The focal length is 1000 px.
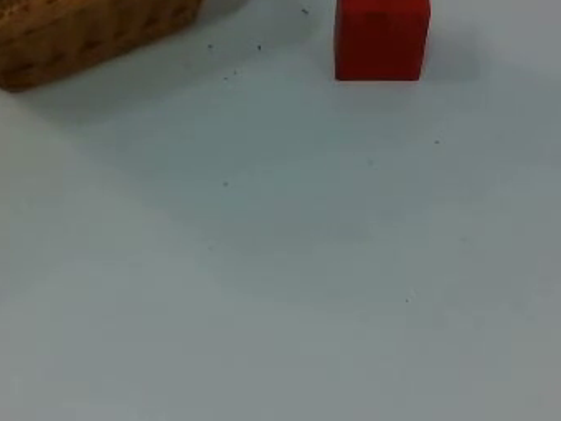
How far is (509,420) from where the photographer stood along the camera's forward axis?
44.9cm

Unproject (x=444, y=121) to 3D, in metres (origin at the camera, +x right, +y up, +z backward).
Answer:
(0.092, 0.050, -0.579)

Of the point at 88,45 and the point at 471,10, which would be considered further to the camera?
the point at 471,10

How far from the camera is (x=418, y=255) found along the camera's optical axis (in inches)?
20.17

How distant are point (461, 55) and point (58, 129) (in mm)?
243

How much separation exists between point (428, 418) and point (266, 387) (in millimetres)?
72

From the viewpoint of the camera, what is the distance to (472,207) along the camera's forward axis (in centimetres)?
53.5

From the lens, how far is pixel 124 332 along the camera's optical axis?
1.556 ft

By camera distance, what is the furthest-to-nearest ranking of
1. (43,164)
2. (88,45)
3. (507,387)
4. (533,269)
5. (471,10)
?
(471,10) → (88,45) → (43,164) → (533,269) → (507,387)

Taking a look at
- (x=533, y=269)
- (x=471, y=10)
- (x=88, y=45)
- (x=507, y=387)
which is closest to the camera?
(x=507, y=387)

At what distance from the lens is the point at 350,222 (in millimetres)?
526

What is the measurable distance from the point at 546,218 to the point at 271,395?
17.8 cm

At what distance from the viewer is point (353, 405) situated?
451mm

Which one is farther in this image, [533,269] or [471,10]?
[471,10]

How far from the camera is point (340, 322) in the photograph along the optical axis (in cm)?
48.2

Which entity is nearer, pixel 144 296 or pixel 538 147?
pixel 144 296

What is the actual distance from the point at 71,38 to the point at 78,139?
5.9 centimetres

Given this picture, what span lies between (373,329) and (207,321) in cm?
7.9

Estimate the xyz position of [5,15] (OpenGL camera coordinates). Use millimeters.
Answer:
(-146, 104, -532)

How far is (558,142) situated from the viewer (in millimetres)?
570

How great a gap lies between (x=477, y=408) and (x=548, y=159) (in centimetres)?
16.8

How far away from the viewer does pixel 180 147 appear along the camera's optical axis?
22.08 inches

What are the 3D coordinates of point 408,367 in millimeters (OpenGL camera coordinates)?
(58, -72, -466)
